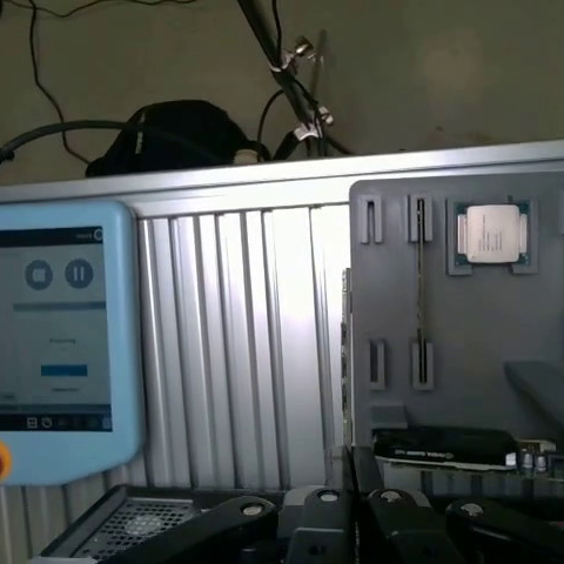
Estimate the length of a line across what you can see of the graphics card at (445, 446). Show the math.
Actual span: about 9.1 cm
Edge pixels: (373, 441), (518, 452)
Span in pixels = sqrt((518 - 373)^2 + (452 - 441)^2) = 145 px
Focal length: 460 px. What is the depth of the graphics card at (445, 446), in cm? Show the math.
Depth = focal length * actual span / span in pixels = 460 * 9.1 / 145 = 28.9 cm
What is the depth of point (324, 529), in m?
0.092
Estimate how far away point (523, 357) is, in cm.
35.6
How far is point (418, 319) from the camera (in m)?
0.358
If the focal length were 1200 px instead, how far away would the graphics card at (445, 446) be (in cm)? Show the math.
Depth = focal length * actual span / span in pixels = 1200 * 9.1 / 145 = 75.3 cm
